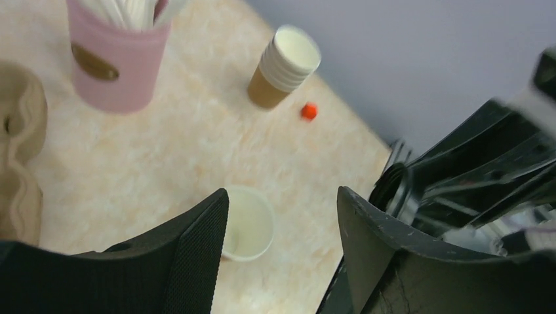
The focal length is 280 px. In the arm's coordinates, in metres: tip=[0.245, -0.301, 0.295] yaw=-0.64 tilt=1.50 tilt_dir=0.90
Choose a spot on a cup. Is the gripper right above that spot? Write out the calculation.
Cup: at (117, 53)
Where the gripper would land: (174, 287)
Error right in the image: about -0.137 m
Error up in the image: about 0.208 m
Image right, in the arm's axes = (cos(yaw), sin(yaw)) = (cos(-0.64), sin(-0.64)) = (0.802, -0.597)
Image up, in the arm's axes = (-sin(yaw), cos(yaw)) = (0.597, 0.802)
Move = error right * image right + error up * image up = -0.137 * (0.802, -0.597) + 0.208 * (0.597, 0.802) = (0.014, 0.249) m
Target = tip + move = (0.245, -0.301) + (0.014, 0.249) = (0.259, -0.052) m
Length of the move = sqrt(0.014^2 + 0.249^2) = 0.249 m
Lined up (within 0.02 m)? 0.249 >= 0.02, so no
